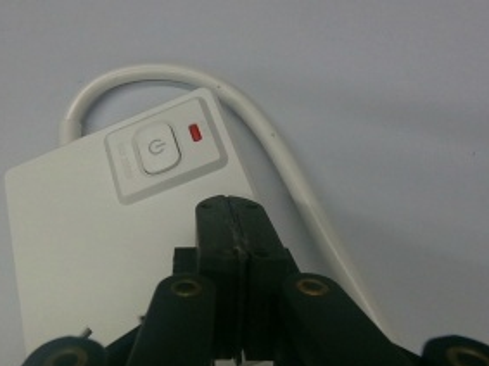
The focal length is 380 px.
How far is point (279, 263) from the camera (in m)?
0.07
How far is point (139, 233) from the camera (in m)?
0.12
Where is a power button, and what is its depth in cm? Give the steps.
Pixel: (151, 151)
Edges: (137, 154), (174, 141)
Size in the image = sqrt((174 - 137)^2 + (154 - 141)^2) = 39 px
True size: about 1.3 cm
Distance from the camera = focal length * true size / size in the image = 380 * 1.3 / 39 = 12.7 cm
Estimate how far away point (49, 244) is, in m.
0.13
